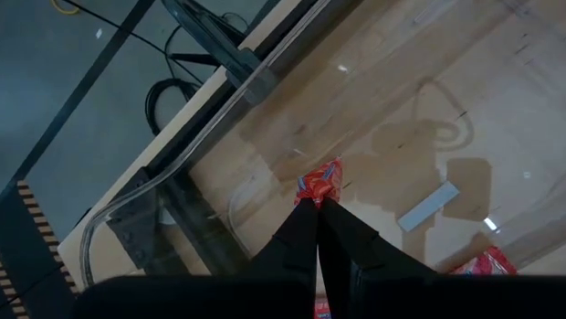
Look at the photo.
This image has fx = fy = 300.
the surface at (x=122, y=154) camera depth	1.43 m.
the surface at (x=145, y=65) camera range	1.35 m.
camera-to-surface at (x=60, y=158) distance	1.61 m.
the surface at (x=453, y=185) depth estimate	0.17 m.
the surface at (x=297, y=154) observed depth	0.21 m.
